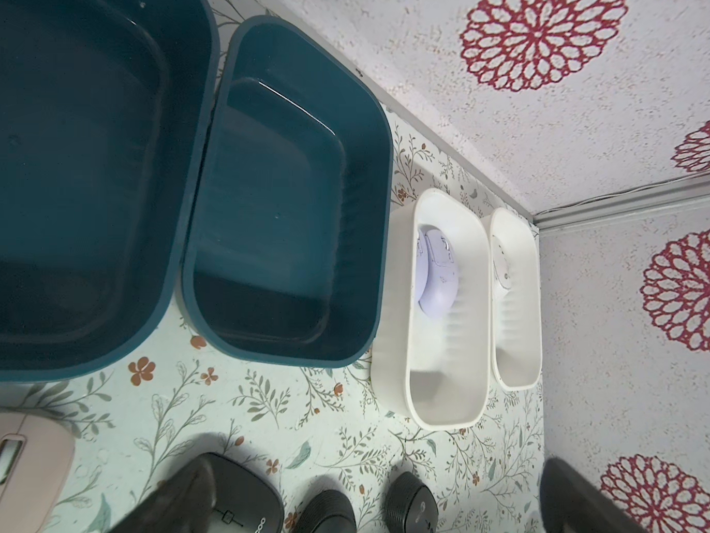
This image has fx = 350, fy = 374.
how far away is the spot at pixel (x=49, y=317) from the camera in this shot
Answer in a sentence. Along the camera's viewing axis, the spot at pixel (x=49, y=317) is 224 mm out.
How far is the spot at pixel (x=144, y=187) from the spot at pixel (x=112, y=80)? Answer in a sentence. A string stretched from the spot at pixel (x=144, y=187) to the spot at pixel (x=112, y=80) would measure 73 mm.
Depth reading at the spot at pixel (x=487, y=244)? Answer in a sentence. As far as I can tell, the spot at pixel (x=487, y=244) is 457 mm from the camera.
quick check: the spot at pixel (x=30, y=138) or the spot at pixel (x=445, y=238) closer to cam? Answer in a sentence. In the comparison between the spot at pixel (x=30, y=138) and the spot at pixel (x=445, y=238), the closer to the camera is the spot at pixel (x=30, y=138).
Distance from the spot at pixel (x=195, y=85) to the spot at pixel (x=487, y=244)? Answer in a sentence. Between the spot at pixel (x=487, y=244) and the spot at pixel (x=195, y=85), the distance is 365 mm.
